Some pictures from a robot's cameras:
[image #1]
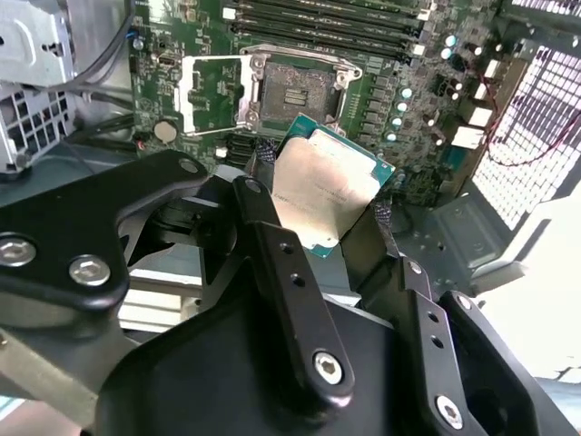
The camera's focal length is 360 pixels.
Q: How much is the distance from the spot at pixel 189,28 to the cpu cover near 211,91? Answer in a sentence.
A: The direct distance between the spot at pixel 189,28 and the cpu cover near 211,91 works out to 2.0 inches.
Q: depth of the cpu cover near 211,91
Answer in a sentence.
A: The cpu cover near 211,91 has a depth from the camera of 12.3 inches.
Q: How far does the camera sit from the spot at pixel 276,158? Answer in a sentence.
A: From the viewpoint of this photo, the spot at pixel 276,158 is 5.5 inches away.
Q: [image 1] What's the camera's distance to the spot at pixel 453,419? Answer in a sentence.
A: The camera depth at the spot at pixel 453,419 is 2.6 inches.
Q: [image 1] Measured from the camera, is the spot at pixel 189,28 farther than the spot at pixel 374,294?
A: yes
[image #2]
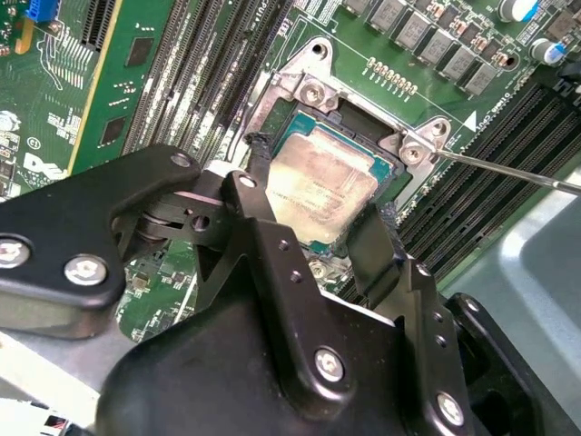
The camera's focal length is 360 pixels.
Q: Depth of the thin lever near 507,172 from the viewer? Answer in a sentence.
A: The thin lever near 507,172 sits 4.3 inches from the camera.
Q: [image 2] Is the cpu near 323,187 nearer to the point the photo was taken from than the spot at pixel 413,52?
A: no
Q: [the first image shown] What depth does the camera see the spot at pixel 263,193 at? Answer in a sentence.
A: Looking through the camera, the spot at pixel 263,193 is about 4.3 inches away.
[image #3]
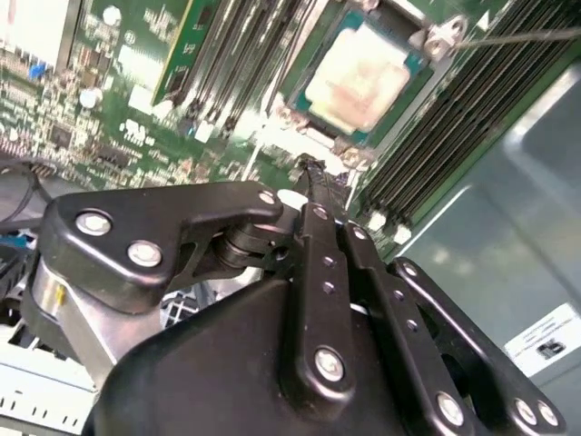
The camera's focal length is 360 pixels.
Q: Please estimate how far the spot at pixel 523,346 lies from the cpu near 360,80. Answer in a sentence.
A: A string stretched from the spot at pixel 523,346 to the cpu near 360,80 would measure 5.5 inches.
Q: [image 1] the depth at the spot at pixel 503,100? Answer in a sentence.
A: Relative to the camera, the spot at pixel 503,100 sits at a depth of 11.1 inches.
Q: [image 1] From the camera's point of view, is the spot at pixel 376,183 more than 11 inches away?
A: no
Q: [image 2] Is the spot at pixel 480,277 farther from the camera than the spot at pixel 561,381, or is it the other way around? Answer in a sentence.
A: Checking the spot at pixel 480,277 against the spot at pixel 561,381, the farther from the camera turns out to be the spot at pixel 480,277.
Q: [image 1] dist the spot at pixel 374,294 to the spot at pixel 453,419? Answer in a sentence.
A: A string stretched from the spot at pixel 374,294 to the spot at pixel 453,419 would measure 2.3 inches.
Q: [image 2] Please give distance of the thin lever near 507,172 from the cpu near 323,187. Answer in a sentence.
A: The 3D distance between the thin lever near 507,172 and the cpu near 323,187 comes to 2.6 inches.
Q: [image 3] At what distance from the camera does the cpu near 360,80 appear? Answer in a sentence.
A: The z-distance from the camera to the cpu near 360,80 is 7.2 inches.
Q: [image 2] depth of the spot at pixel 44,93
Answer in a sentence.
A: The spot at pixel 44,93 appears at a camera distance of 5.3 inches.
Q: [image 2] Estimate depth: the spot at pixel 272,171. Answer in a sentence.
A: From where the picture was taken, the spot at pixel 272,171 is about 5.7 inches away.
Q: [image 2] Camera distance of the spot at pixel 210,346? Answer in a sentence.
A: The distance between the camera and the spot at pixel 210,346 comes out to 2.4 inches.
